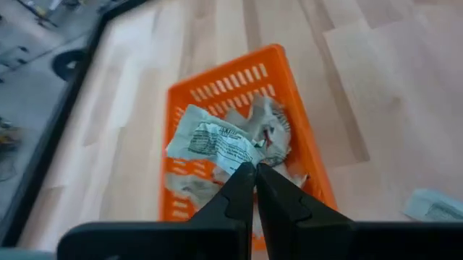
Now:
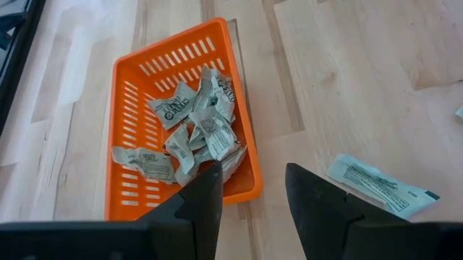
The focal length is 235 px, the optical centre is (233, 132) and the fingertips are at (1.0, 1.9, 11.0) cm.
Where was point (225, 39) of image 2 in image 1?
[282, 64]
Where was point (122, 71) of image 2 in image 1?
[173, 97]
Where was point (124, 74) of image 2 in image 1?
[175, 100]
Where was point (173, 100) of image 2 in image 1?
[222, 126]
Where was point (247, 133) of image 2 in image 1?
[312, 161]
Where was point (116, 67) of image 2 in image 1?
[168, 93]
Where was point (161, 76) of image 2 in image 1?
[211, 102]
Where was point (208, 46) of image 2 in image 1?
[261, 72]
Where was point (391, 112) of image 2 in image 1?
out of view
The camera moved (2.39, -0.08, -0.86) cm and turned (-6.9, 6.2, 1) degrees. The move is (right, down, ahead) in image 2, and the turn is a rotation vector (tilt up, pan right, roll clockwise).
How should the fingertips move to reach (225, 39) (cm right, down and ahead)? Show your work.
Same point in image 1: (282, 64)
Lens distortion: small
Corrected for the turn = (282, 64) rotated by (6.9, -6.2, -1) degrees = (256, 33)
Shift in x = 256 − 225 = 31 px
Pixels from centre = 256 − 233 = 23 px
Depth = (focal length × move right − pixels from centre × move ahead) / shift = (235 × 2.39 − 23 × (-0.86)) / 31 = (561.65 − (-19.78)) / 31 = 581.43 / 31 = 18.8 cm
Right of the camera = (x − centre x) × depth / focal length = (225 − 233) × 18.8 / 235 = -0.6 cm
Down from the camera = (y − centre y) × depth / focal length = (39 − 132) × 18.8 / 235 = -7.4 cm
Offset = (right, down, depth) − fingertips = (-0.6, -7.4, 18.8) − (1.0, 1.9, 11.0) = (-1.6, -9.3, 7.8) cm
Would closing now pinch that exact spot? no
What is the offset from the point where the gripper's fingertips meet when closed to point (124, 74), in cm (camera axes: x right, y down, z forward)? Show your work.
Same point in image 1: (175, 100)
Lens distortion: small, but there's too little parallax to triangulate reliably
Estimated depth ≈ 21.8 cm
Right of the camera = (x − centre x) × depth / focal length = (124 − 233) × 21.8 / 235 = -10.1 cm
Down from the camera = (y − centre y) × depth / focal length = (74 − 132) × 21.8 / 235 = -5.4 cm
Offset = (right, down, depth) − fingertips = (-10.1, -5.4, 21.8) − (1.0, 1.9, 11.0) = (-11.1, -7.3, 10.8) cm
Would closing now pinch that exact spot? no
